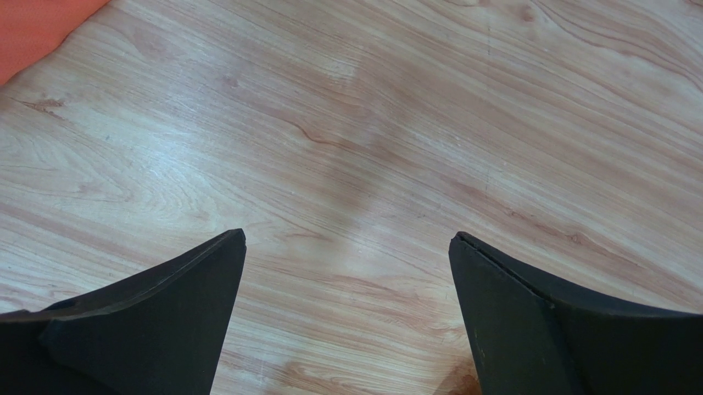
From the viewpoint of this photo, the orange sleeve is 197 mm away.
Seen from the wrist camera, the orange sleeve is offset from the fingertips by 173 mm to the left.
